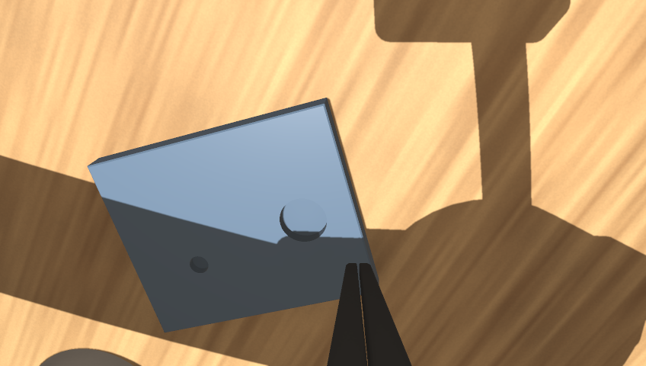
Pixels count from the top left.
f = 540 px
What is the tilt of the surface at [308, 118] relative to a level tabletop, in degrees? 0
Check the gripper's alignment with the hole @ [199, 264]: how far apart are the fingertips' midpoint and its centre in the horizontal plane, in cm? 6.0
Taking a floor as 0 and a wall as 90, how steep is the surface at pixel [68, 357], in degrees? 80
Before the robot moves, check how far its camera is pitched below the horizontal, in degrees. 67
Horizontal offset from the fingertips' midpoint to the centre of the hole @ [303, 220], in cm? 2.1
